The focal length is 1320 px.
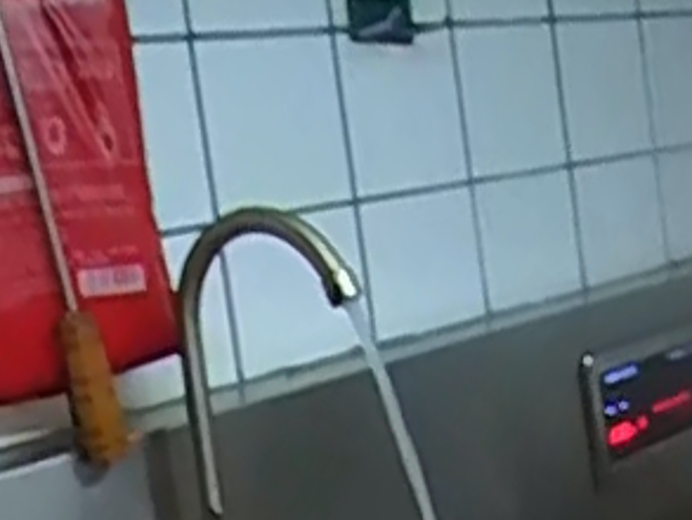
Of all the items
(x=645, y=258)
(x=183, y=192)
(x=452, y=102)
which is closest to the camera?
(x=183, y=192)

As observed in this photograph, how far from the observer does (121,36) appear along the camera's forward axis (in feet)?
2.81

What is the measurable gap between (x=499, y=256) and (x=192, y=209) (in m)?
0.28

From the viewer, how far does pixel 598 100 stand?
1.21 m

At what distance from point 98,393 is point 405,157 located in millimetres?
366

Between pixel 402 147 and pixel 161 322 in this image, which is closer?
pixel 161 322

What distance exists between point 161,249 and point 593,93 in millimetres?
490

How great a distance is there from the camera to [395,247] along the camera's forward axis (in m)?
1.07

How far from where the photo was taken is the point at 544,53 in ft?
3.77

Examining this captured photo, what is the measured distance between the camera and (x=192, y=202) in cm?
102.4

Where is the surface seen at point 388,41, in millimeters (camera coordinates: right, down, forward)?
(33, -171, 1035)

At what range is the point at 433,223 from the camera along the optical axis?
1106 millimetres

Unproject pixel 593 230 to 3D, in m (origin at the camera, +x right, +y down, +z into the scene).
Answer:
(0.225, -0.027, 1.193)

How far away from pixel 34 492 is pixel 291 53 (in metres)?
0.41

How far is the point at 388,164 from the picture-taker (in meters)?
1.09

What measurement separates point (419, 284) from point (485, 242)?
83 millimetres

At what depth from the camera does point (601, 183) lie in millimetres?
1176

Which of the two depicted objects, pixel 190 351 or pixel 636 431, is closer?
pixel 190 351

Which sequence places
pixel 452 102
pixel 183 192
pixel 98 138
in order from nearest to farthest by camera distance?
pixel 98 138
pixel 183 192
pixel 452 102

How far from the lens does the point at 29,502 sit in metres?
1.09

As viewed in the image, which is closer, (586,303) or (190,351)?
(190,351)

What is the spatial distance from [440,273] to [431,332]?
1.96 inches

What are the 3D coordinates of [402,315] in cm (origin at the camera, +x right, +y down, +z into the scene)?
(4.7, 4.5, 108.4)
